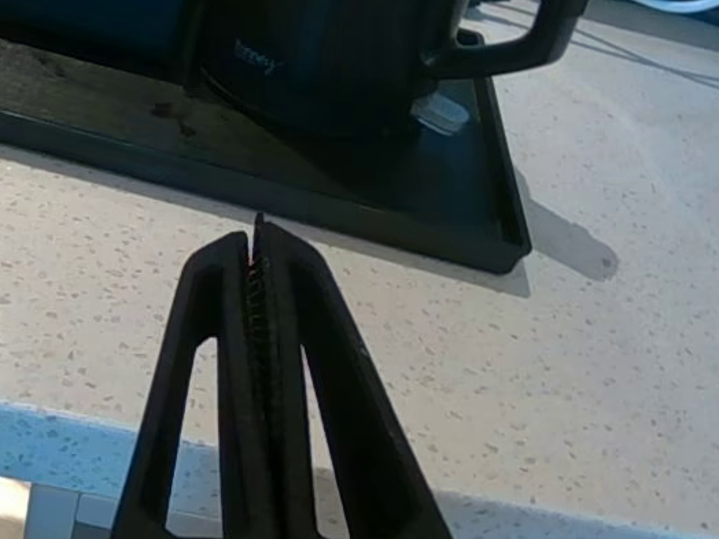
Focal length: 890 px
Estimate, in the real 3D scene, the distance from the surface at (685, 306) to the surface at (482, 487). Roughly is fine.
Approx. 18 cm
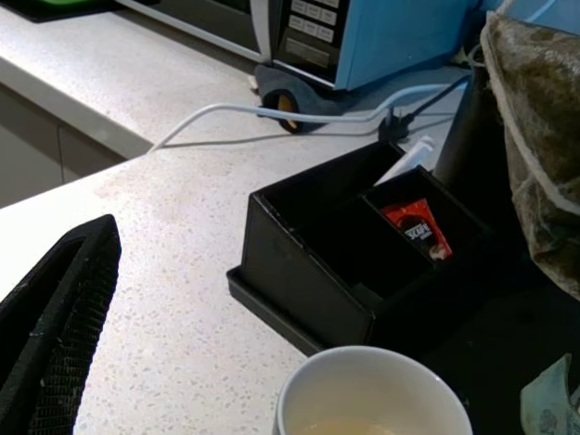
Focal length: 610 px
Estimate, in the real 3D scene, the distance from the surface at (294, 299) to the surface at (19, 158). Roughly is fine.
Approx. 66 cm
